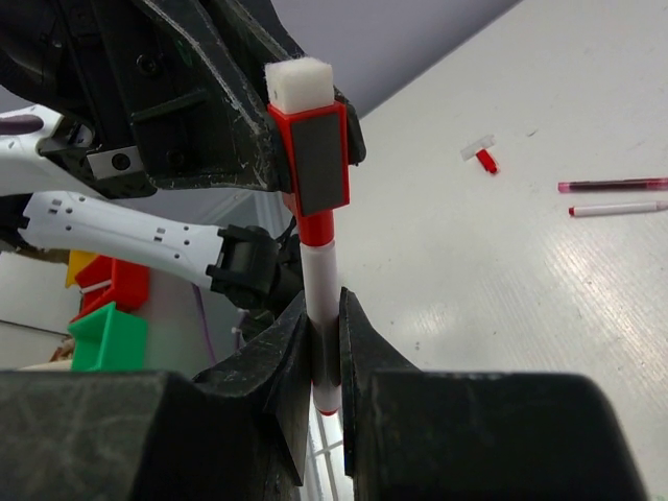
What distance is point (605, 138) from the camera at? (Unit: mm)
roughly 428 mm
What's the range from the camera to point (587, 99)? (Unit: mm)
roughly 459 mm
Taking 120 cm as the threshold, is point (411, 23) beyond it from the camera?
no
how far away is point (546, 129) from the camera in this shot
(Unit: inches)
roughly 18.6 in
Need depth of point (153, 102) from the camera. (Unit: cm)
roughly 13.4 cm
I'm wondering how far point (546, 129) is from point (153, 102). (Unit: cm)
roughly 46.0 cm
